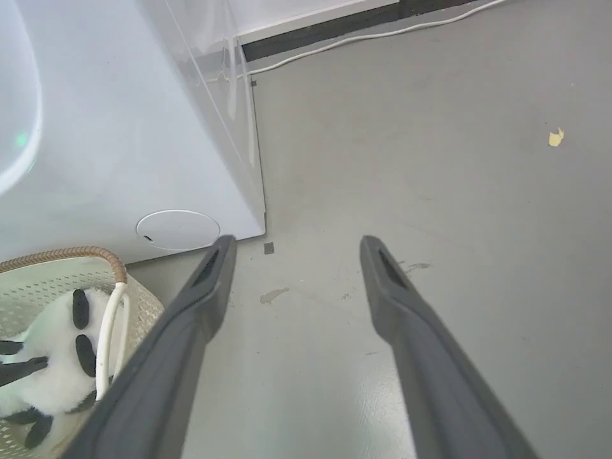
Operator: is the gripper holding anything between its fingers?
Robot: no, it's empty
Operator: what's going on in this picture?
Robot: a gripper's two dark fingers reach over a grey floor, next to a white appliance and a basket with a black and white plush in it.
Operator: Which is the far one, the spot at x=247, y=16 or the spot at x=590, y=348?
Robot: The spot at x=247, y=16.
Operator: How far back from the lens is the spot at x=80, y=150?
Robot: 337 millimetres.
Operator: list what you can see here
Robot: basket, plush toy, white appliance, white cable, yellow scrap, gripper fingers
Operator: The spot at x=156, y=43 — depth?
Robot: 273 millimetres.
Operator: Work out which of the yellow scrap at x=556, y=136 and the plush at x=54, y=377 is closer to the camera.
Robot: The plush.
